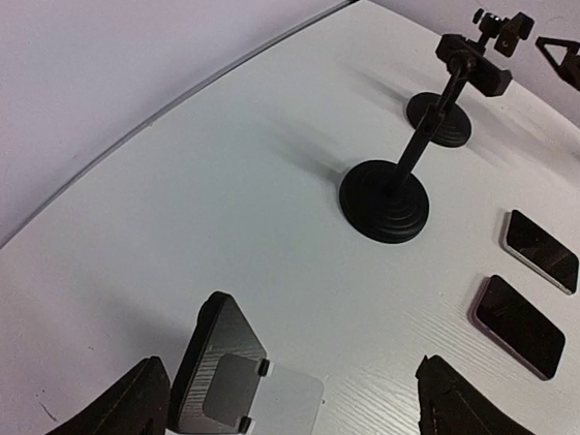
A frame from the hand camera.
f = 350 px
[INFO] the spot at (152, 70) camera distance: 0.418 meters.
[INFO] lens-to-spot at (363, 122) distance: 0.490 meters.
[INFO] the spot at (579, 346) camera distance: 0.339 meters.
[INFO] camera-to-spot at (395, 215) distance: 0.393 meters.
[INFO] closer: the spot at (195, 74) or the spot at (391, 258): The spot at (391, 258).
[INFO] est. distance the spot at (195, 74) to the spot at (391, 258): 0.388 meters.
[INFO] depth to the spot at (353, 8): 0.700 meters.
